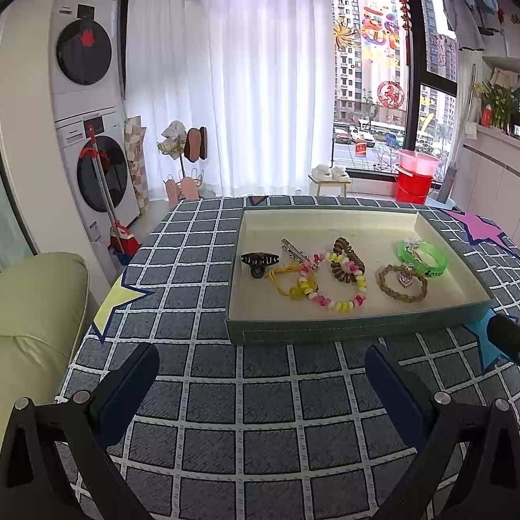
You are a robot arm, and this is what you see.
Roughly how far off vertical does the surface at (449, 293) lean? ~88°
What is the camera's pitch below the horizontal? ~36°
